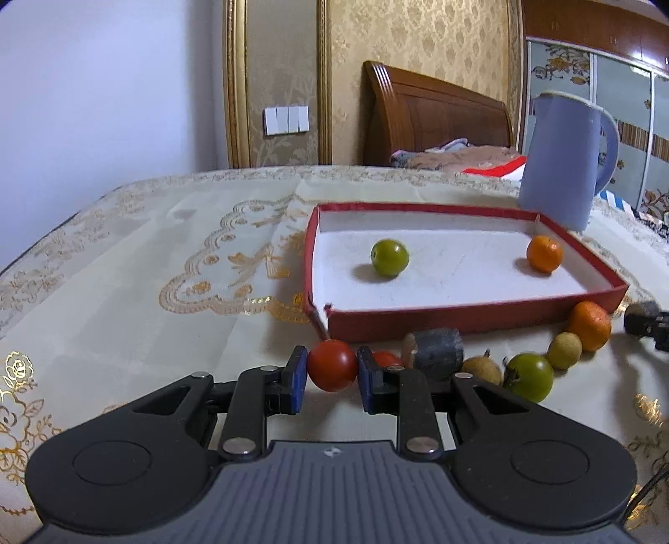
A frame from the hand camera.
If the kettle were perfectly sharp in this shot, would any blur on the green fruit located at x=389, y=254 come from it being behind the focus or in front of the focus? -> in front of the focus
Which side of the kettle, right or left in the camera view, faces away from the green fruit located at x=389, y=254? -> right
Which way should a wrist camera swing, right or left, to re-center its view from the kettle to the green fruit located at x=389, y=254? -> left
